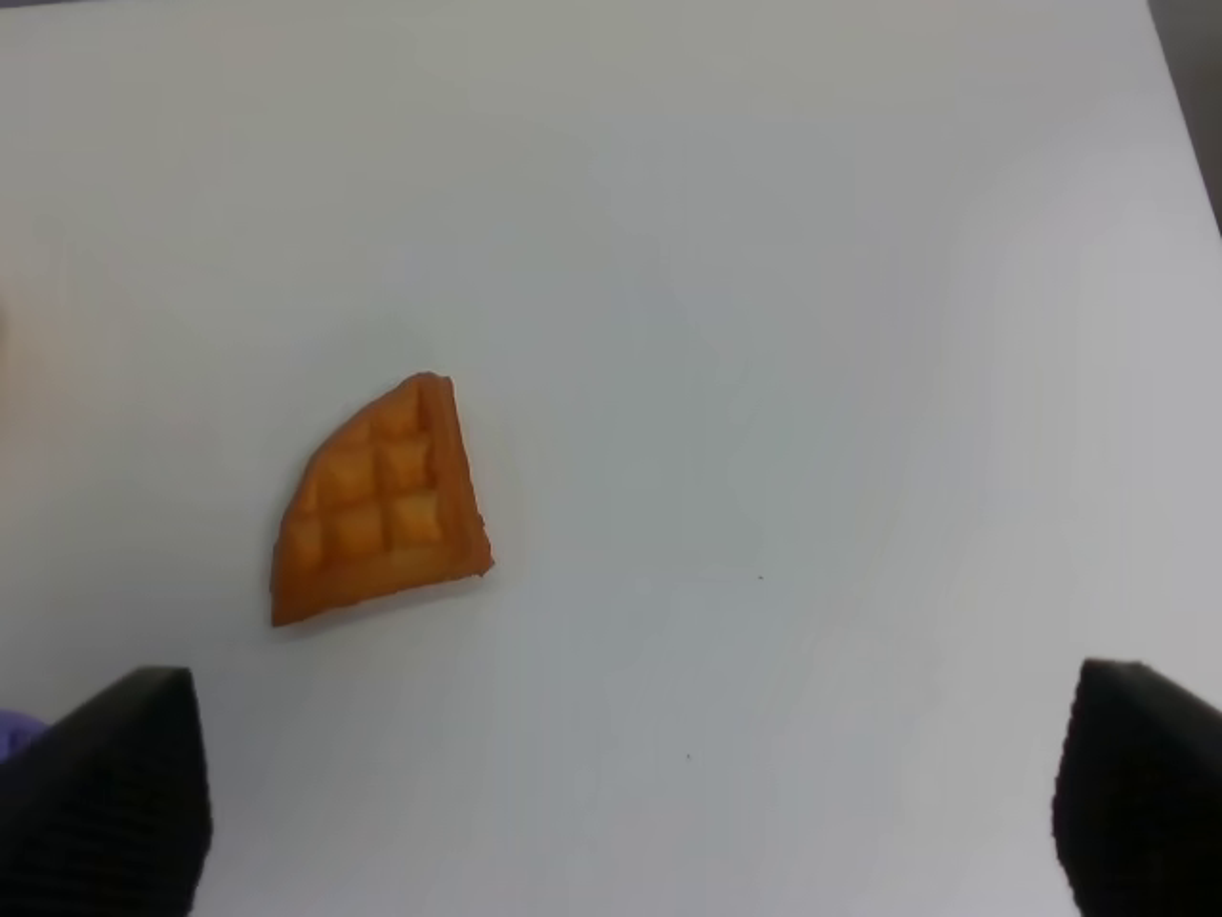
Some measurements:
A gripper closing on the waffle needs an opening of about 7.2 centimetres.
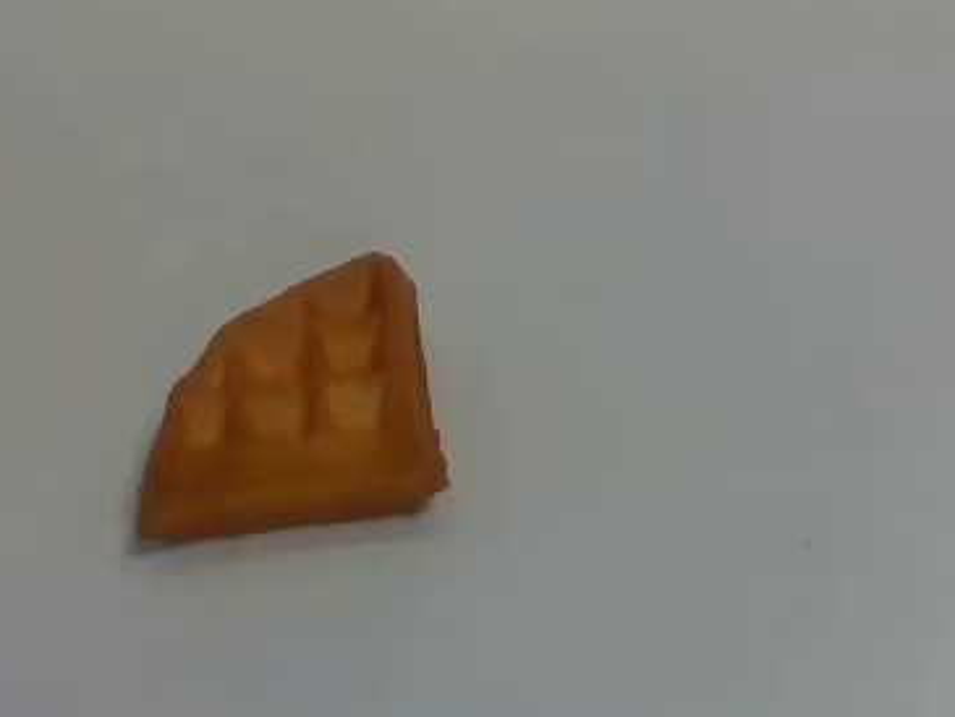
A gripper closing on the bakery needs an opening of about 7.4 centimetres.
